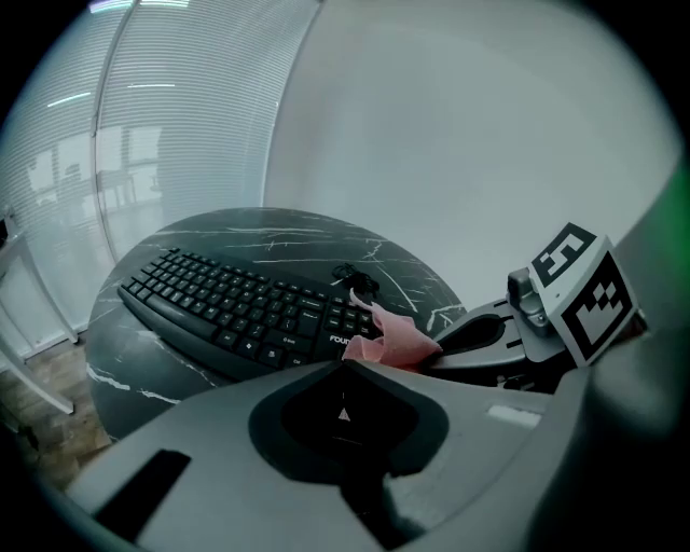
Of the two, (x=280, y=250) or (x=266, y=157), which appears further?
(x=266, y=157)

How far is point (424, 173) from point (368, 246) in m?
0.554

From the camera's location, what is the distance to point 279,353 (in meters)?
0.142

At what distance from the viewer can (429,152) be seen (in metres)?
0.623

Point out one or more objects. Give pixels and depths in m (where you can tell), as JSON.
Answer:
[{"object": "cloth", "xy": [398, 340]}, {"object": "keyboard", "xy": [238, 307], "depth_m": 0.166}]

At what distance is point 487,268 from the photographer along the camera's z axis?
593 mm

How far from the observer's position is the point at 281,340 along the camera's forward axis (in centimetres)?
15.3

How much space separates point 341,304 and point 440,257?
2.345ft

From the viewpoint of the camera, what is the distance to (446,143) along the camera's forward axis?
1.839ft

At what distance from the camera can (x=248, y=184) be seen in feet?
3.134

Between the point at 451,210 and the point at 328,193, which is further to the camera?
the point at 328,193

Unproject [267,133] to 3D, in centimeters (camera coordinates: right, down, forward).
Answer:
(-51.2, -97.1, 82.7)

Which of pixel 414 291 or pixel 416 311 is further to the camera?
pixel 414 291

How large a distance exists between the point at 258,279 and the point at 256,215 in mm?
391

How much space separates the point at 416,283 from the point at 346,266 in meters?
0.190

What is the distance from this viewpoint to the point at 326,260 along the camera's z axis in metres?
0.354

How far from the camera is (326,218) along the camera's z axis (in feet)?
2.124

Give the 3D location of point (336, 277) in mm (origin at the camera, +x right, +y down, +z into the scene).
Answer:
(-13, 2, 308)
